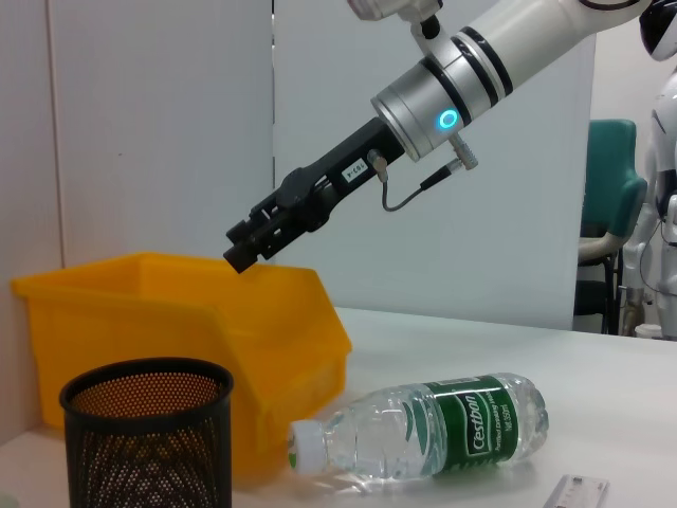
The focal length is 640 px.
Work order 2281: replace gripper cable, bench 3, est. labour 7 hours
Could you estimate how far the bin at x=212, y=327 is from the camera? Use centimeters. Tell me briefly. Close to 39.9 centimeters.
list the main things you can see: robot arm with gripper, yellow bin, black mesh cup, water bottle, teal chair
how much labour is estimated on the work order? 7 hours
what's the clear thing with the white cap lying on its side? a plastic water bottle
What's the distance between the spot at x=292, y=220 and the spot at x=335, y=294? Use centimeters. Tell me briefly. Around 39.5 centimeters.
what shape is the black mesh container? It's a cylinder with an open round top.
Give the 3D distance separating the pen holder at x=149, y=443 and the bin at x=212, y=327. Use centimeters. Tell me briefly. roughly 12.0 centimeters
